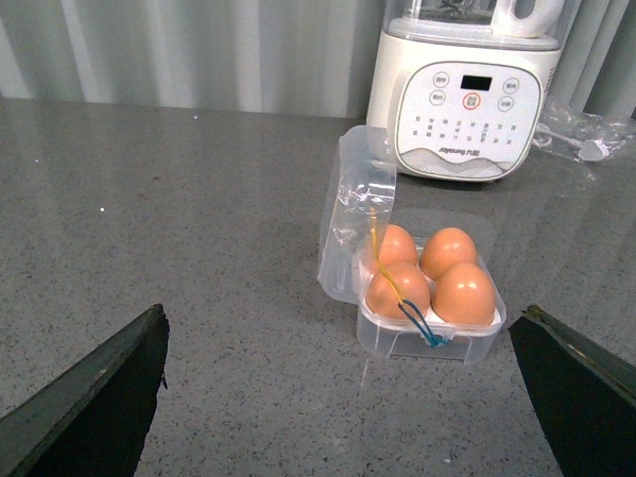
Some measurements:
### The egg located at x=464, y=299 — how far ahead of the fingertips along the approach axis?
137 millimetres

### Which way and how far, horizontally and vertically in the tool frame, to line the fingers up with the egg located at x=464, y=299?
96 millimetres to the right; 105 millimetres down

